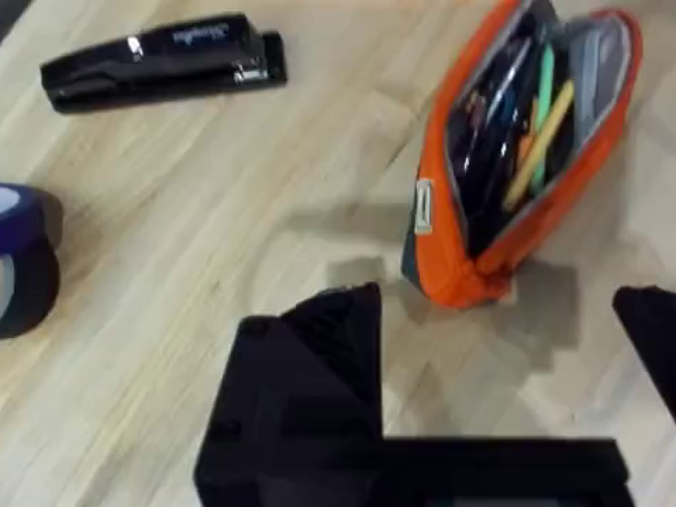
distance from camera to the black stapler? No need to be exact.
Roughly 353mm from the viewpoint.
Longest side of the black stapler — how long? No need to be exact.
I'd guess 175mm.
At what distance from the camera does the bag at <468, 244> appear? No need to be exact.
It's about 320mm away.
